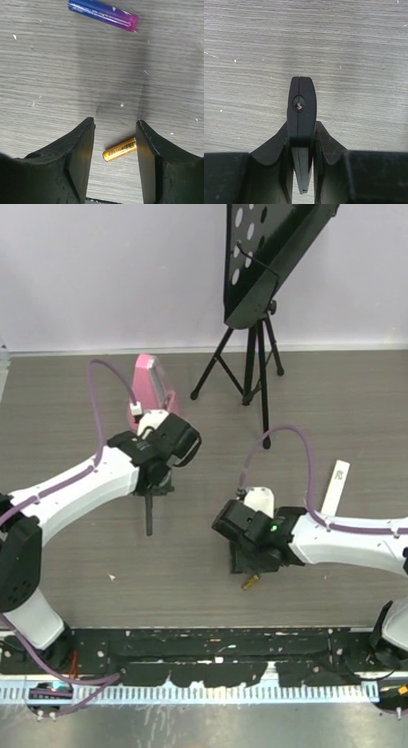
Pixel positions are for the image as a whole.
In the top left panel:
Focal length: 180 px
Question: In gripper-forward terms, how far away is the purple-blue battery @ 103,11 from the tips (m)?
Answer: 0.031 m

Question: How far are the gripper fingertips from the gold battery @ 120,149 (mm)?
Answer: 30 mm

